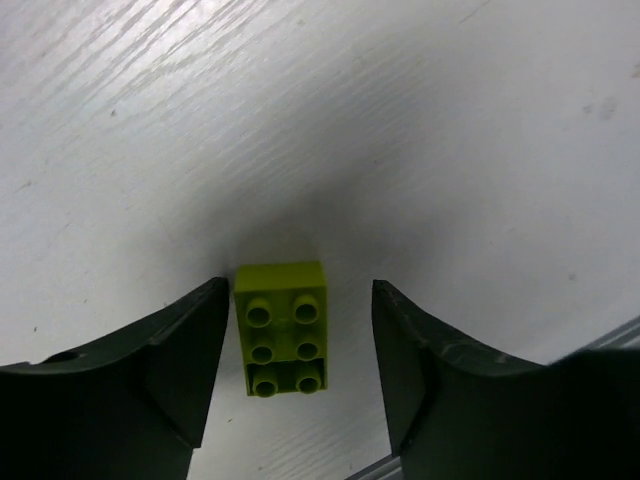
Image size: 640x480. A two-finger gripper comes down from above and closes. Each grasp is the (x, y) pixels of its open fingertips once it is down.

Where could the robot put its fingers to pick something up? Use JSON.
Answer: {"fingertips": [[215, 327], [351, 315]]}

